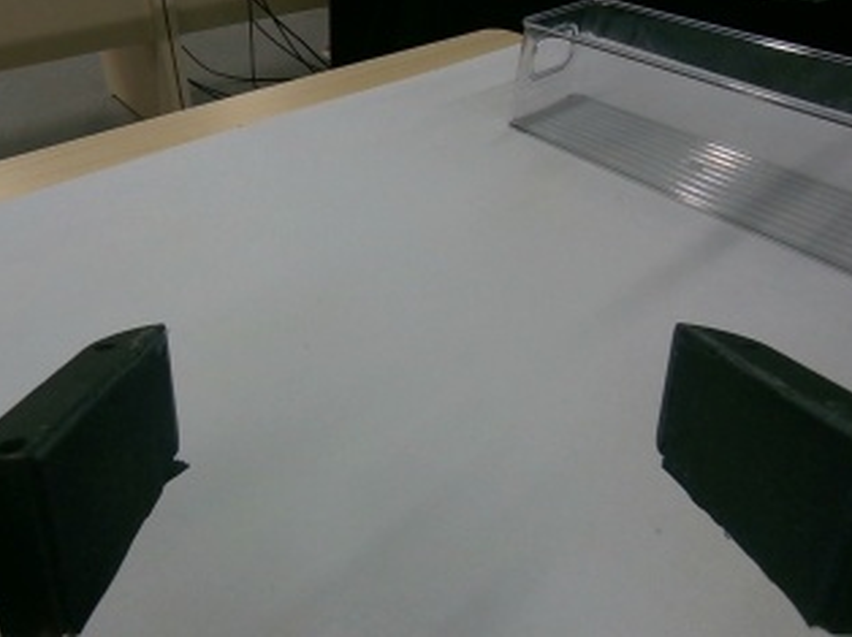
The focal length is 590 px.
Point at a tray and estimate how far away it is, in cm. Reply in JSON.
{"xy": [785, 134], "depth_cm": 35.3}
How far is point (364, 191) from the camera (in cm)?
36.8
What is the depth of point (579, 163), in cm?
41.4
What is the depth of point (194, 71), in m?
2.120
